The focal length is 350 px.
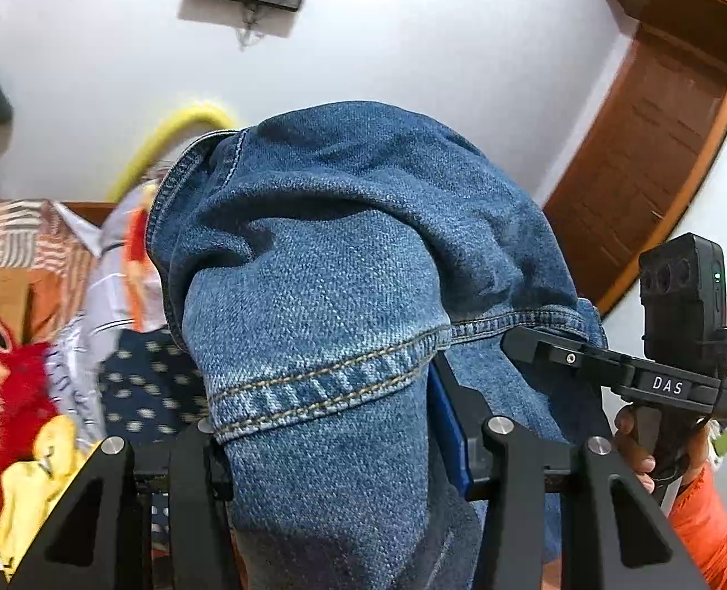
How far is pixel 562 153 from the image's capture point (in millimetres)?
1890

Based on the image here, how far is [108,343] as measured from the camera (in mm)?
364

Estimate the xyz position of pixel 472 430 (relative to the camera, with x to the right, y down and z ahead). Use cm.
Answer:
(2.6, 3.3, 7.6)

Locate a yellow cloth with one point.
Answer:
(37, 488)

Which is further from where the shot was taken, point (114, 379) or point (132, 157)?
point (132, 157)

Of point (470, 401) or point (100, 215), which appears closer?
point (470, 401)

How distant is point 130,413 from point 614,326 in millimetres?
1564

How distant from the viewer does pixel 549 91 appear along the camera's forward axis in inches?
59.12

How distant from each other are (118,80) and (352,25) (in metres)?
0.882

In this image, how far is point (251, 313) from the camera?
0.079 m

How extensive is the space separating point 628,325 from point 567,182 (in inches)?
47.64

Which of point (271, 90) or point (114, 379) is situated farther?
point (271, 90)

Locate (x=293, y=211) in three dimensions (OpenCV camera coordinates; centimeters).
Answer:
(-2.0, -2.4, 9.6)

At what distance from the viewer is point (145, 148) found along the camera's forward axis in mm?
1034

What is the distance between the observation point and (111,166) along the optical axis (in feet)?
3.300

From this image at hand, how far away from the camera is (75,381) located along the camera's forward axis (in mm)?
354

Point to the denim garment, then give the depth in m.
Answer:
(334, 270), 0.085 m

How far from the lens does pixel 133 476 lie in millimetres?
60

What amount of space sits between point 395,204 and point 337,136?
0.125ft
